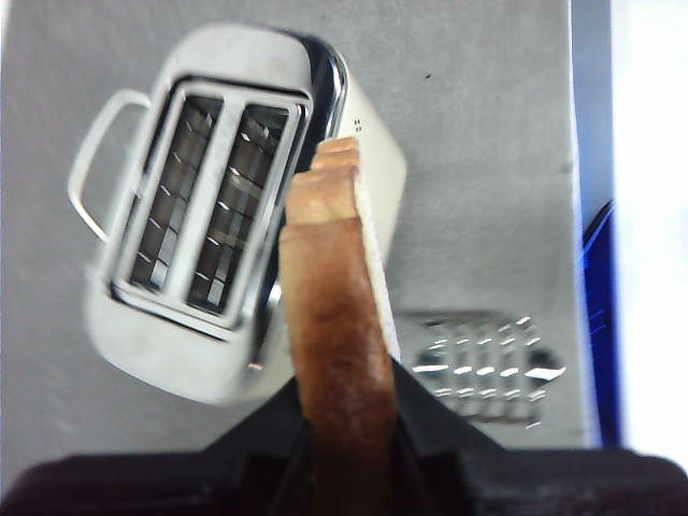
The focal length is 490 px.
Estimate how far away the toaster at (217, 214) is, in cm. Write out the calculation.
Real size ≈ 25.7 cm
Endpoints: (104, 356), (342, 59)
Size in pixels = √((342 − 104)² + (356 − 59)²) = 381 px
Distance from the camera = focal length × real size / size in pixels = 490 × 25.7 / 381 = 33.1 cm
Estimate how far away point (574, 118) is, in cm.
42.9
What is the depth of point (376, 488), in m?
0.089
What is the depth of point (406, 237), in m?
0.463
